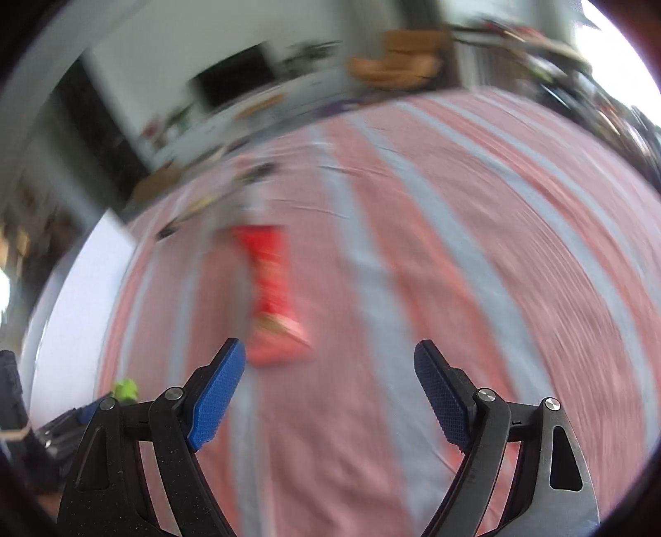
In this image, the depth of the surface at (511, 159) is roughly 23.3 cm.
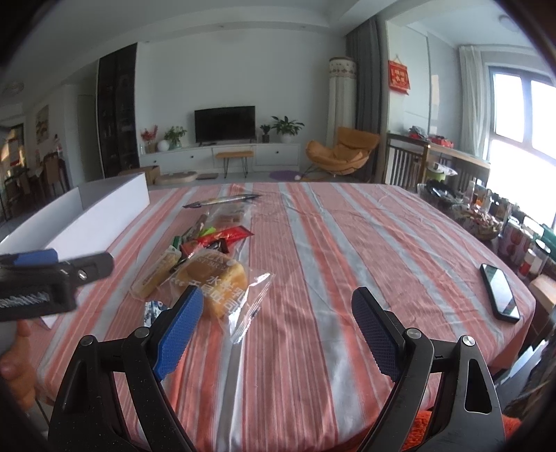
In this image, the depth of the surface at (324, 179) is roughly 235.6 cm.
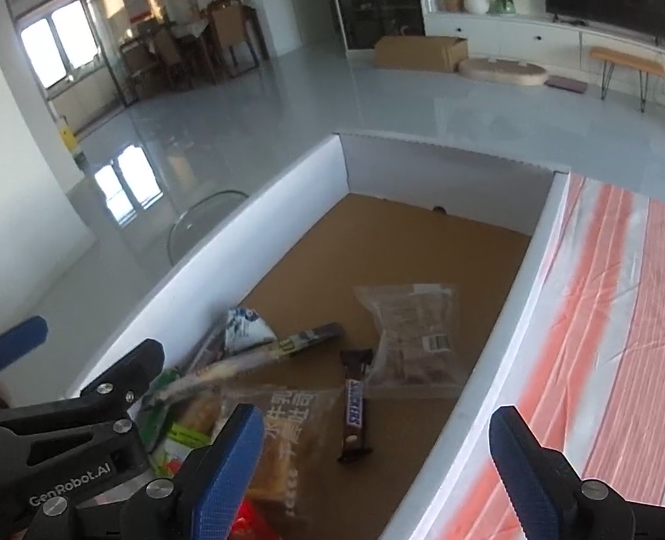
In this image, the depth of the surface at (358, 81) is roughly 269.5 cm.
